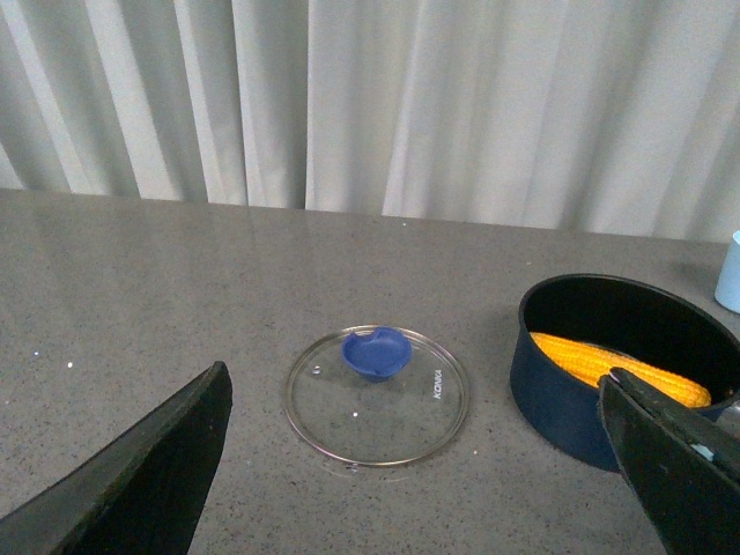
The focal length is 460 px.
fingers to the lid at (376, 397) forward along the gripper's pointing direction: 9 inches.
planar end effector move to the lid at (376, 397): 0 inches left / 9 inches down.
